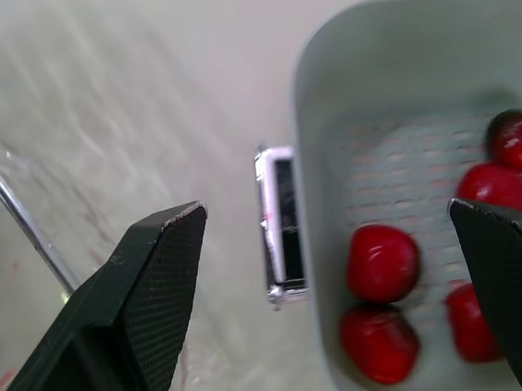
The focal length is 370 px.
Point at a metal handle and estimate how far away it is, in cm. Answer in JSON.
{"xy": [272, 210], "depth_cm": 11.0}
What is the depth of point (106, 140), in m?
0.166
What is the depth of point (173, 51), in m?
0.180
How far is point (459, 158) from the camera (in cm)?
17.0
